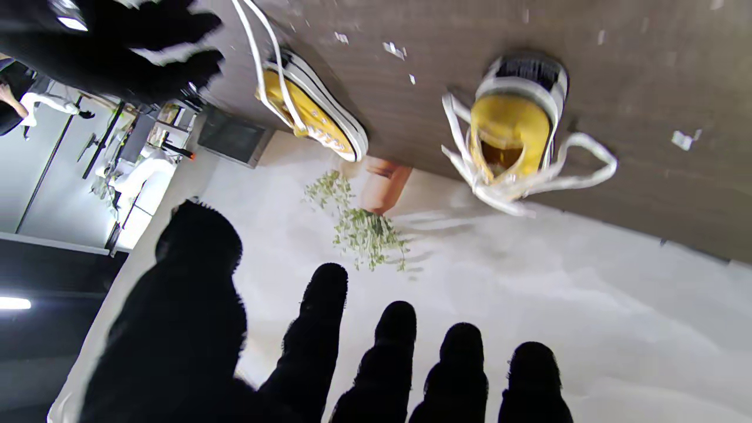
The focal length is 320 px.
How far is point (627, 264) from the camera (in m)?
0.411
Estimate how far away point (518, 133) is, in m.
0.238
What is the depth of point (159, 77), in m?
0.246
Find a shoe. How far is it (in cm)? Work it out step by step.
Position in the image: (294, 93)
Edges: (266, 106), (311, 67)
Size in pixels = sqrt((311 - 266)^2 + (106 - 67)^2) = 60 px
Physical size: about 8.1 cm
Depth = focal length * physical size / size in pixels = 320 * 8.1 / 60 = 43.2 cm
